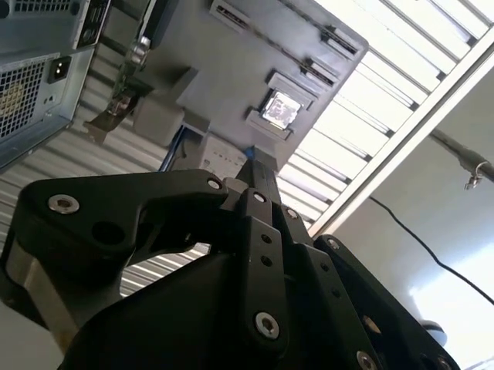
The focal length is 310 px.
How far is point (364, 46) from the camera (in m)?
0.309
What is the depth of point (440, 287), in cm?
147.4
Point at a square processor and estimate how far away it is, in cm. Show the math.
Pixel: (280, 111)
Edge pixels: (267, 102), (295, 118)
Size in the image = √((295 - 267)² + (118 - 102)²) = 32 px
True size ≈ 3.6 cm
Depth = focal length × true size / size in the image = 310 × 3.6 / 32 = 34.9 cm
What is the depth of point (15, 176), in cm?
40.2
